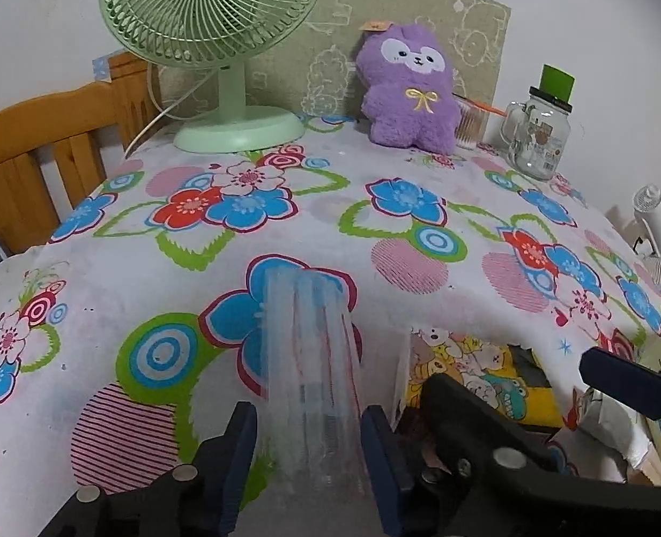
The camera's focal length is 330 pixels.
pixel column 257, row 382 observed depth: 14.1 cm
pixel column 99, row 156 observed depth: 48.3 cm
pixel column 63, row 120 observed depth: 39.7 cm
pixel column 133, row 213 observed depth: 24.7 cm
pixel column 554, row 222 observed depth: 32.3 cm
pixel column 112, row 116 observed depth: 41.8 cm
